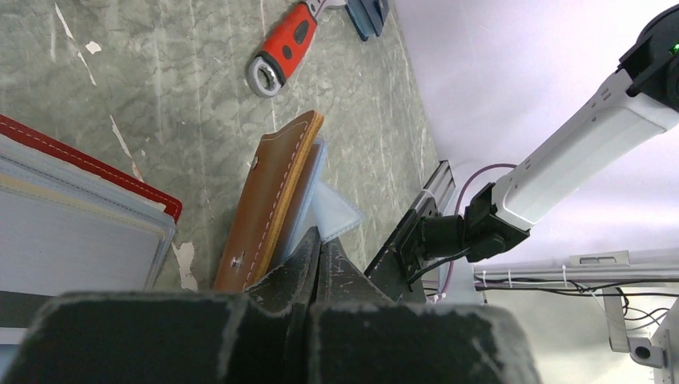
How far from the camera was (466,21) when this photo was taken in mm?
649

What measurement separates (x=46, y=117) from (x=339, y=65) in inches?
12.58

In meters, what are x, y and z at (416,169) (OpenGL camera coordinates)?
(0.135, 0.043, -0.598)

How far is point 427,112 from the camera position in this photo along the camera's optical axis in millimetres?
748

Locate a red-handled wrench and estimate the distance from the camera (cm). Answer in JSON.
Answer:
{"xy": [284, 49], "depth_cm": 30.6}

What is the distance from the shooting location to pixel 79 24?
0.182 m

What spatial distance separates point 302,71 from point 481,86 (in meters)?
0.475

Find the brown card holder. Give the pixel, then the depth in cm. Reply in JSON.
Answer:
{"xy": [271, 192], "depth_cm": 14.7}

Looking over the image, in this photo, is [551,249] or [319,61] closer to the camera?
[319,61]

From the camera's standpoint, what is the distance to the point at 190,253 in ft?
0.708

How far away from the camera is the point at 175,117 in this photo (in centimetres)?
22.2

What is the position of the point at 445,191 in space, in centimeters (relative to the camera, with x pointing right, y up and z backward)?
(22.5, 0.5, -72.8)

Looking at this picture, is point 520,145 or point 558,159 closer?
point 558,159

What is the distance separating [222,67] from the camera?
0.857 ft

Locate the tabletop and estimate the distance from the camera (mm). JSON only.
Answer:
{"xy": [160, 96], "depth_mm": 215}

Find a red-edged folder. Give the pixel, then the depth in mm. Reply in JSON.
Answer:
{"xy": [87, 166], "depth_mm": 168}

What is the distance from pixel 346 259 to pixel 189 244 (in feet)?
0.483

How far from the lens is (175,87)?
225 millimetres

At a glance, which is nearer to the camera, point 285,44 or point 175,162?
point 175,162

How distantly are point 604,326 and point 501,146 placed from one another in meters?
0.612

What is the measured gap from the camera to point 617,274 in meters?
0.687
